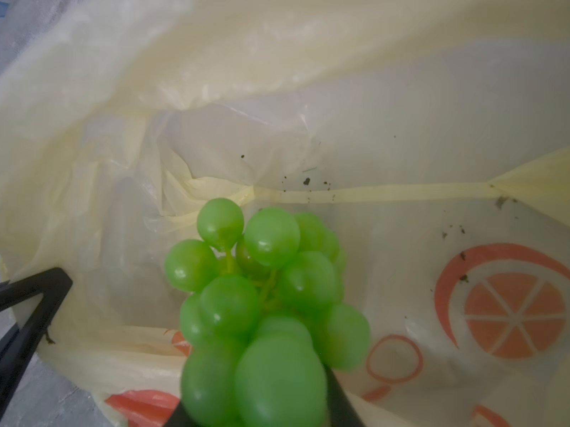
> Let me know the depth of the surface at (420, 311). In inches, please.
5.2
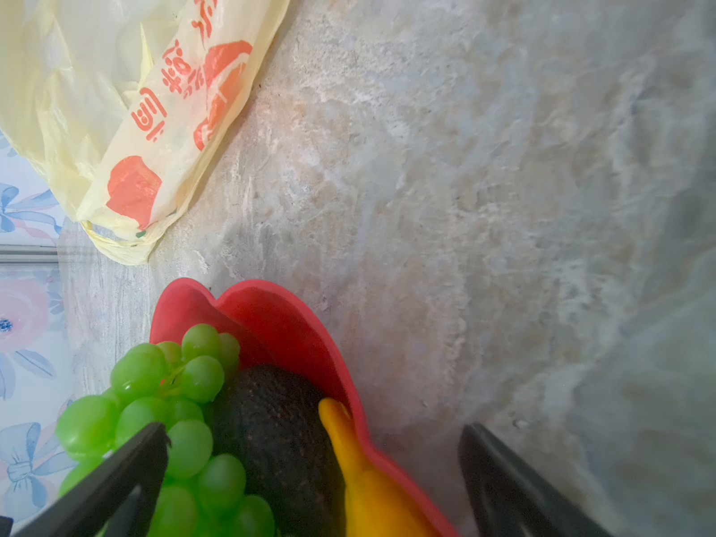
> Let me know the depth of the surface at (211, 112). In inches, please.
6.9
